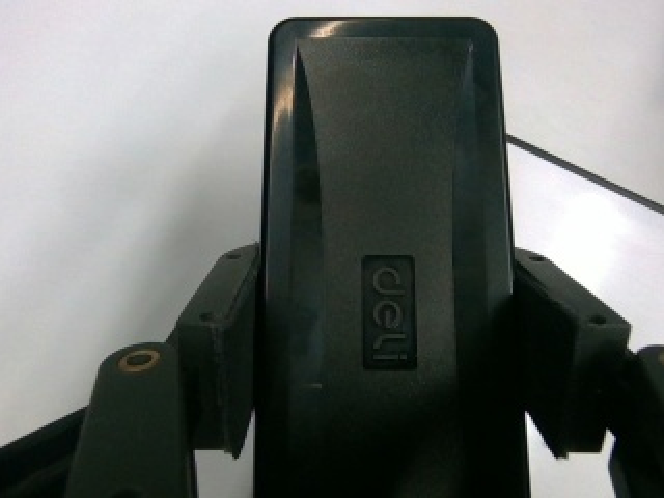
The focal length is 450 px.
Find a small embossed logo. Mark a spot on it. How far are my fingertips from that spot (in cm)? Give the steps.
Where the fingertips would meet: pixel (378, 279), depth: about 11.4 cm
Small embossed logo: pixel (386, 270), depth: about 7.9 cm
Ahead = object depth - fingertip depth = 7.9 - 11.4 = -3.5 cm
Right of the fingertips: about -0.1 cm
Down from the fingertips: about -0.4 cm
Distance = sqrt(ahead^2 + right^2 + down^2) = sqrt((-3.5)^2 + (-0.1)^2 + (-0.4)^2) = 3.5 cm
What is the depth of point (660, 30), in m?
0.213
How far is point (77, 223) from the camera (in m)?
0.169
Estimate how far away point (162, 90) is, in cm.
18.8
